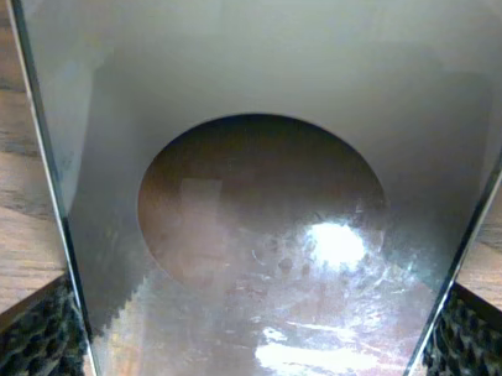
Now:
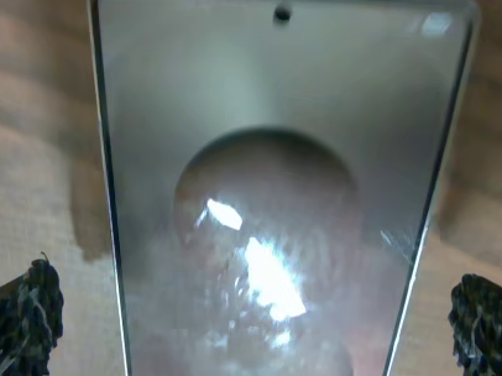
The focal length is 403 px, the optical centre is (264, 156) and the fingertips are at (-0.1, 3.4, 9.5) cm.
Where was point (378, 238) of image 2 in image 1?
[406, 256]
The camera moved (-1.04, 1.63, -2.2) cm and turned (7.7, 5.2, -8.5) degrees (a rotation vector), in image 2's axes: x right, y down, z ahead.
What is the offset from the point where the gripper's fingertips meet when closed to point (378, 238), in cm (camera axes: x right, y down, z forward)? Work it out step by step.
Same point in image 1: (406, 256)
Lens distortion: small
Corrected for the turn = (406, 256) rotated by (-7.7, -5.2, 8.5) degrees = (351, 330)
Disparity in y = 330 - 238 = 92 px
Pixels from centre = 330 - 156 = 174 px
Depth = (focal length * move down - pixels from centre * move ahead) / disparity = (403 * 1.63 - 174 * (-2.2)) / 92 = (656.89 - (-382.8)) / 92 = 1039.69 / 92 = 11.3 cm
Right of the camera = (x - centre x) * depth / focal length = (378 - 264) * 11.3 / 403 = 3.2 cm
Down from the camera = (y - centre y) * depth / focal length = (238 - 156) * 11.3 / 403 = 2.3 cm
Offset = (right, down, depth) - fingertips = (3.2, 2.3, 11.3) - (-0.1, 3.4, 9.5) = (3.3, -1.1, 1.8) cm
Between the fingers? no
